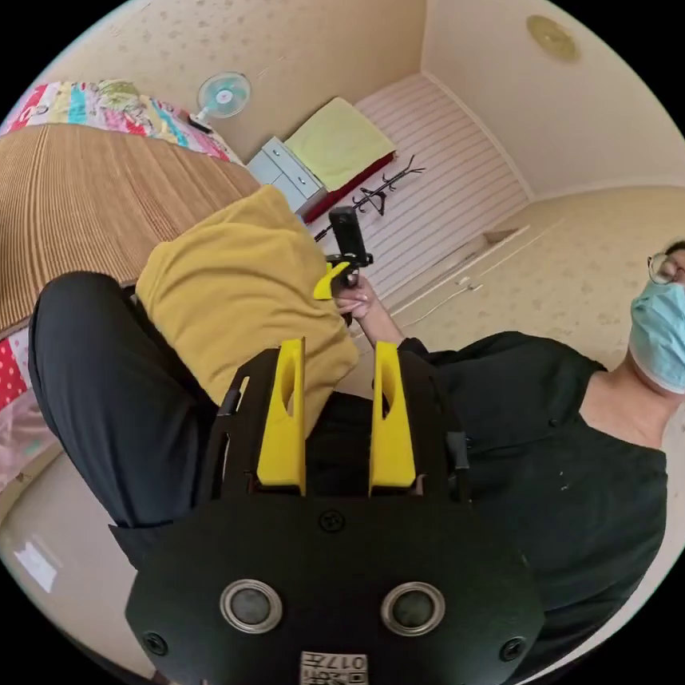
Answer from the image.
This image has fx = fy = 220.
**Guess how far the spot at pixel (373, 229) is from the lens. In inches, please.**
about 89.1 in

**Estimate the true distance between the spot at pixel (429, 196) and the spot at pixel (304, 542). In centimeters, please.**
about 268.2 cm

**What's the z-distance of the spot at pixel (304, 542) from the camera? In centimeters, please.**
about 4.1 cm

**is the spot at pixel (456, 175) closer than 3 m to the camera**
yes

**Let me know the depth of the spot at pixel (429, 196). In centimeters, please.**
about 198.9 cm

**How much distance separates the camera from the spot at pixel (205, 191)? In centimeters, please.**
about 66.8 cm

